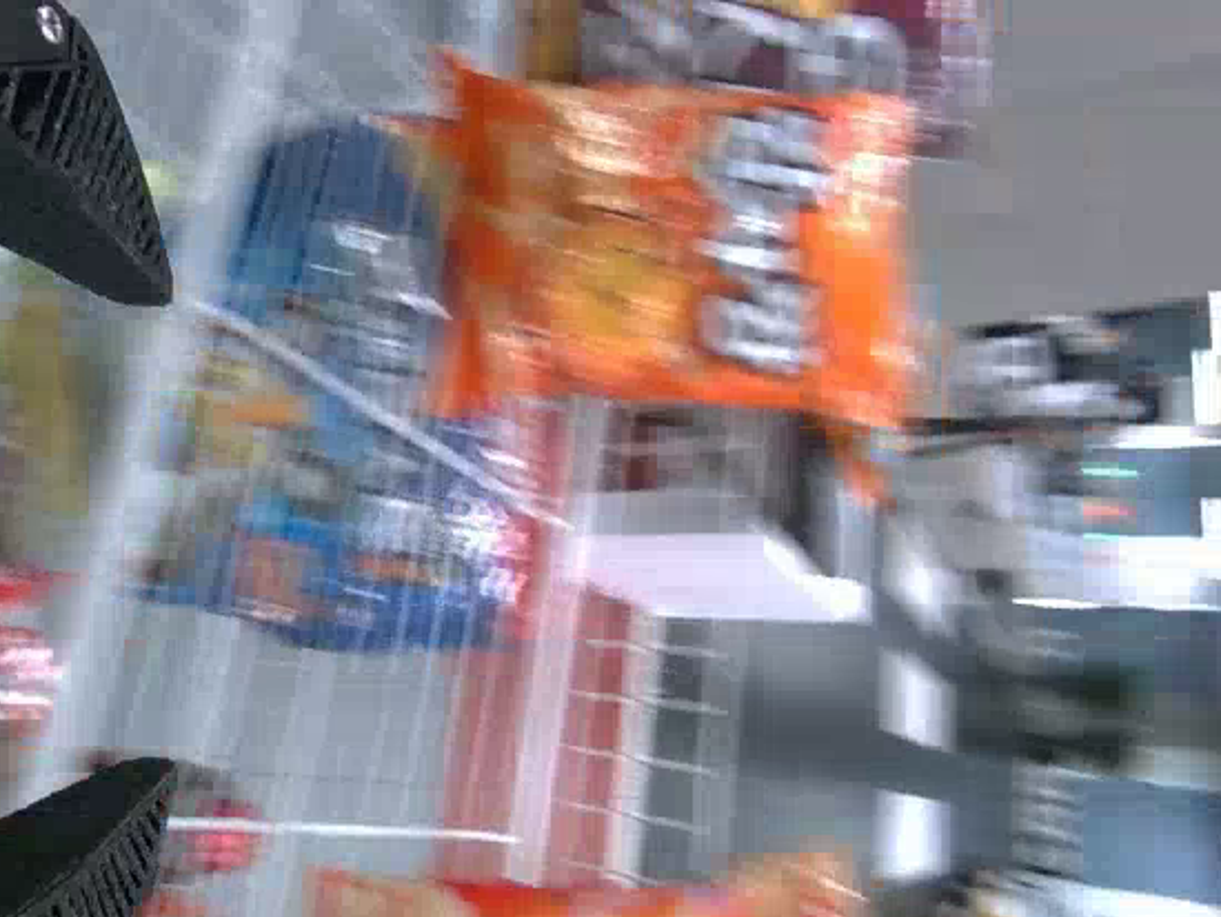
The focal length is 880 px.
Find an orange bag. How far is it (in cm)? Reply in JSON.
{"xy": [664, 245], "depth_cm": 38.3}
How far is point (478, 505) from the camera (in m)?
0.461
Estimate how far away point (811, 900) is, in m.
0.341
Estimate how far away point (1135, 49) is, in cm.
143.8
